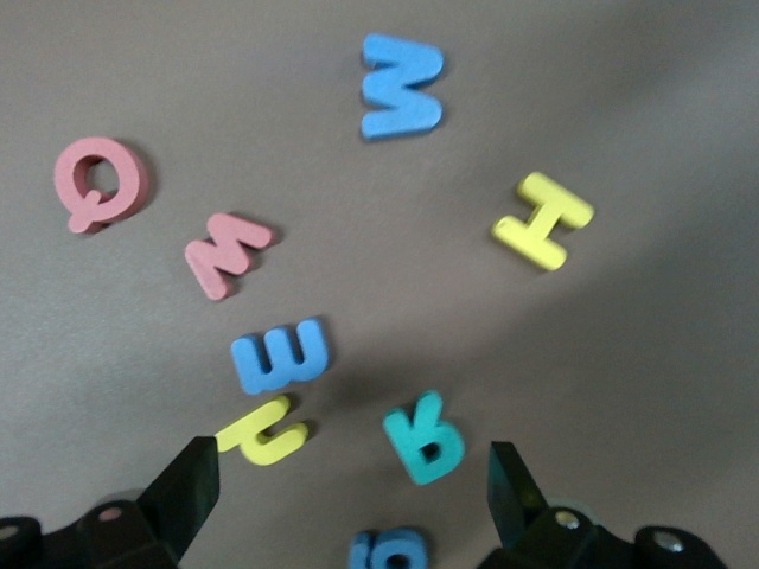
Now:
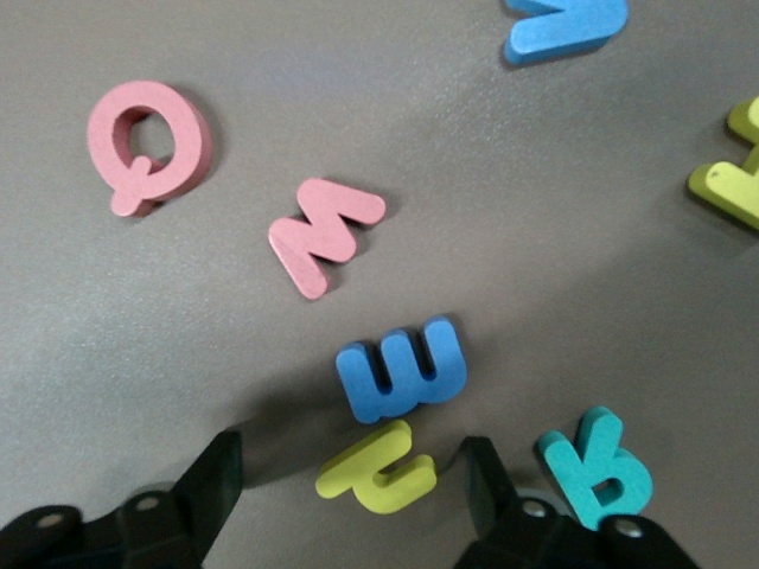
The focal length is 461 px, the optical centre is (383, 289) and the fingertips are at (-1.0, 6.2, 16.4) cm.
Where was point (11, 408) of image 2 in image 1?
out of view
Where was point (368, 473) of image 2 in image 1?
[251, 433]
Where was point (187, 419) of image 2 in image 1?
[118, 389]
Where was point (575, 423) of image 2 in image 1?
[412, 402]
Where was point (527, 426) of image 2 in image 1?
[375, 402]
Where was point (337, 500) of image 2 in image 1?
[228, 453]
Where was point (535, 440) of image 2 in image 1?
[381, 413]
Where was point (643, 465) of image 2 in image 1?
[456, 433]
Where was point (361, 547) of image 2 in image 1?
[247, 492]
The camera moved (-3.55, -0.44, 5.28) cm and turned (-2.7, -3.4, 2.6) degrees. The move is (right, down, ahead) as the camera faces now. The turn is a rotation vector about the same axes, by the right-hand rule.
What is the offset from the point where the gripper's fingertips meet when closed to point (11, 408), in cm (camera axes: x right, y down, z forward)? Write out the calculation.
Match in image 1: out of view, so can't triangulate
Depth ≈ 14.6 cm
Right of the camera = (x - centre x) · depth / focal length = (11 - 383) · 14.6 / 461 = -11.8 cm
Down from the camera = (y - centre y) · depth / focal length = (408 - 289) · 14.6 / 461 = 3.8 cm
Offset = (right, down, depth) - fingertips = (-11.8, 3.8, 14.6) - (-1.0, 6.2, 16.4) = (-10.8, -2.4, -1.8) cm
Between the fingers? no
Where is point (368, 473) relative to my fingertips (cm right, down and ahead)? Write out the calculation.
Match in image 1: (251, 433)
Lens distortion: small
Without the rotation = (251, 433) rotated by (2.7, 3.4, -2.6) degrees = (288, 413)
Parallax in x = 288 - 368 = -80 px
Pixels from centre = 288 - 383 = -95 px
Depth = (focal length · move right - pixels from centre · move ahead) / parallax = (461 · (-3.55) - (-95) · 5.28) / (-80) = (-1636.55 - (-501.6)) / (-80) = -1134.95 / (-80) = 14.2 cm
Right of the camera = (x - centre x) · depth / focal length = (368 - 383) · 14.2 / 461 = -0.5 cm
Down from the camera = (y - centre y) · depth / focal length = (473 - 289) · 14.2 / 461 = 5.7 cm
Offset = (right, down, depth) - fingertips = (-0.5, 5.7, 14.2) - (-1.0, 6.2, 16.4) = (0.5, -0.5, -2.2) cm
Between the fingers? yes
